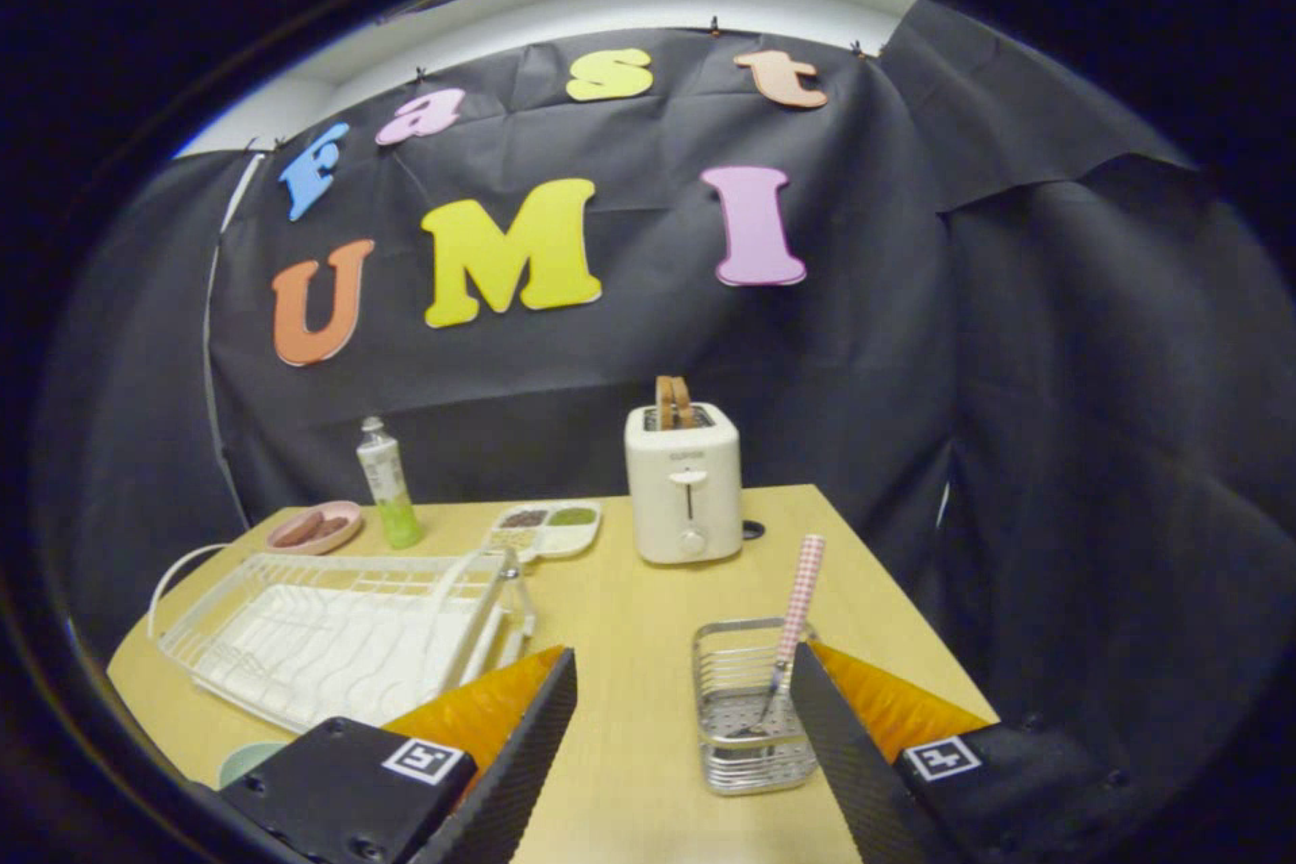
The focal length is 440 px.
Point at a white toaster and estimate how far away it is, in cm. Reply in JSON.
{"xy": [684, 461], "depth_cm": 44.8}
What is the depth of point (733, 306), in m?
0.685
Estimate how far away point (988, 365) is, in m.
0.623
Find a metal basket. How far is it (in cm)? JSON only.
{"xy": [762, 761], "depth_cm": 21.3}
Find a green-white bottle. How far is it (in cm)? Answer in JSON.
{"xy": [379, 450], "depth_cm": 50.4}
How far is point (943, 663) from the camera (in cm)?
30.2
